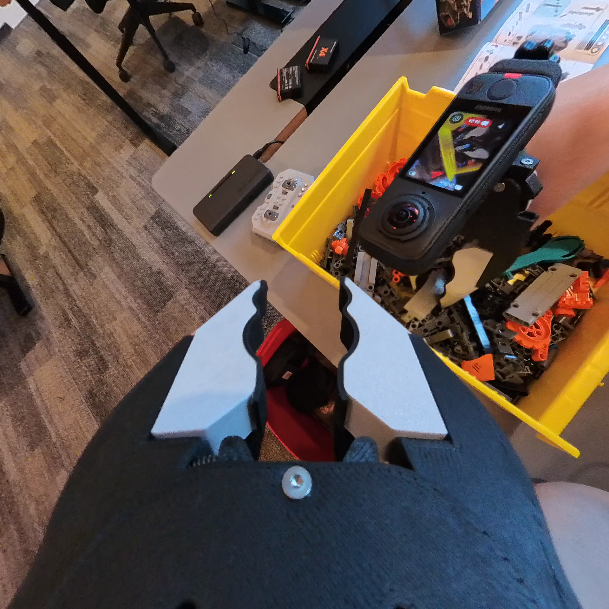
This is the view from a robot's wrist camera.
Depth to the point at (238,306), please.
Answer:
approximately 0.109 m
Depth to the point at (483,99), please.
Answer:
approximately 0.131 m
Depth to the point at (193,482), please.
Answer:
approximately 0.050 m
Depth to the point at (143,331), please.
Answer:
approximately 1.288 m
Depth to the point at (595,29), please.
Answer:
approximately 0.313 m
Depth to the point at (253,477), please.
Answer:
approximately 0.051 m
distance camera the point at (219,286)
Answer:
approximately 1.232 m
